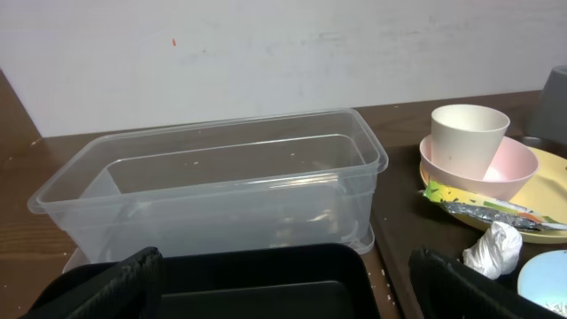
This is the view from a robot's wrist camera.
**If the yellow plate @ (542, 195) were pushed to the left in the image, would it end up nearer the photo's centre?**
Yes

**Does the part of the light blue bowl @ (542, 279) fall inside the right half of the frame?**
Yes

